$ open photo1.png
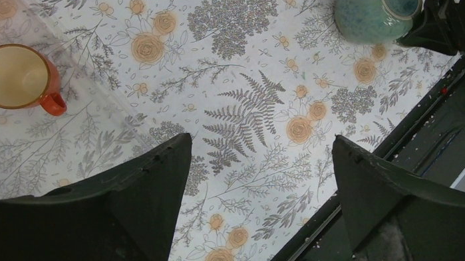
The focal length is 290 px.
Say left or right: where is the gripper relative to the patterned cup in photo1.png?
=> left
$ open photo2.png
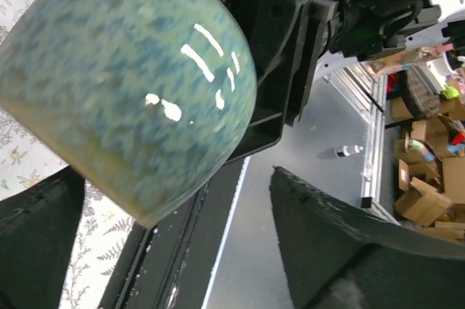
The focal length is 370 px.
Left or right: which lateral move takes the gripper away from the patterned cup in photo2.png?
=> right
